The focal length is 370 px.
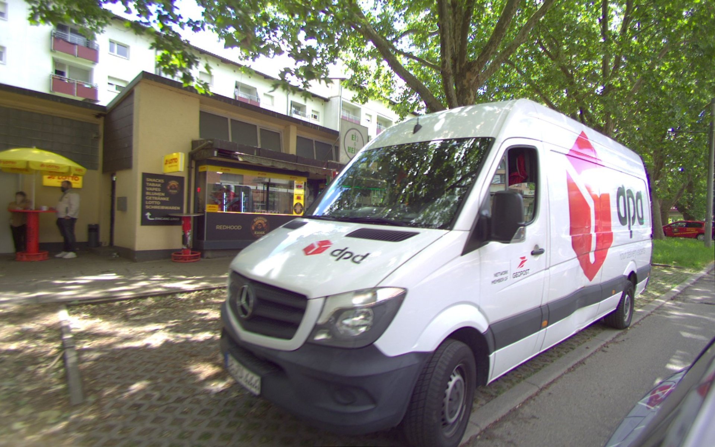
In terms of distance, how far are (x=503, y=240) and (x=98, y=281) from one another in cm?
671

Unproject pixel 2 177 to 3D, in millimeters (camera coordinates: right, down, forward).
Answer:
(-8476, -964, 8946)

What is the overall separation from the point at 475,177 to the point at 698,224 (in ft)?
118

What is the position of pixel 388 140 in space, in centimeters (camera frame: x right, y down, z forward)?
(35, -74, 363)

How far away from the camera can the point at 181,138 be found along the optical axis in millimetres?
9332

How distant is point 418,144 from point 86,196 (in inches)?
415

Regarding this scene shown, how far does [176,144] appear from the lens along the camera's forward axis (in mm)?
9236

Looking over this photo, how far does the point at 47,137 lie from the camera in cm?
951

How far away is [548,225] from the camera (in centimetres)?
321

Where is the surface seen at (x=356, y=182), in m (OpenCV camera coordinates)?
(0.05, -0.38, 3.98)

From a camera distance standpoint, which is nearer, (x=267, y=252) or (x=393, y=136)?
(x=267, y=252)

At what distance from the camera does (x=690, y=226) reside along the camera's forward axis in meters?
28.4

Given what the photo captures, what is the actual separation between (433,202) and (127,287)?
555 centimetres

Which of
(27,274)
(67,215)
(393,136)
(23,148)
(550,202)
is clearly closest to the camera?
(550,202)

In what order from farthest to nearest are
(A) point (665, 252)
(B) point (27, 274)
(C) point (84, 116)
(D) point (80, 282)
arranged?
(A) point (665, 252) > (C) point (84, 116) > (B) point (27, 274) > (D) point (80, 282)

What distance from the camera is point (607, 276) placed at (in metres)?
4.30

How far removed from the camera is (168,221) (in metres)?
9.07

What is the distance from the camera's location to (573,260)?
3574 mm

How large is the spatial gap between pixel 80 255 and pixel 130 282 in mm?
3987

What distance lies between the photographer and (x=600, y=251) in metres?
4.18

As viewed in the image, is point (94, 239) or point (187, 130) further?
point (94, 239)

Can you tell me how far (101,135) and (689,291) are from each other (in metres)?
14.7

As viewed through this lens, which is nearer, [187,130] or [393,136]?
[393,136]
